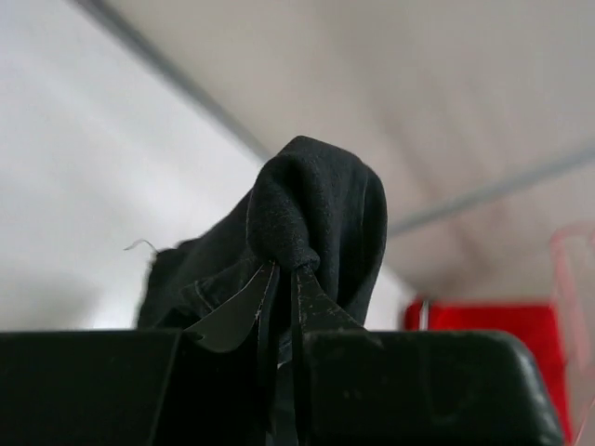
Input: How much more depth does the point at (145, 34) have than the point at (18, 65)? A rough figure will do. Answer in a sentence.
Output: From the viewpoint, the point at (145, 34) is farther than the point at (18, 65) by approximately 14 cm.
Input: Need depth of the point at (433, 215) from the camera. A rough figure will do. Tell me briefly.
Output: The camera depth at the point at (433, 215) is 45 cm.
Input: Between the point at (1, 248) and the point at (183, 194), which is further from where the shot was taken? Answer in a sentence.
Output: Of the point at (183, 194) and the point at (1, 248), the one sitting further away is the point at (183, 194).
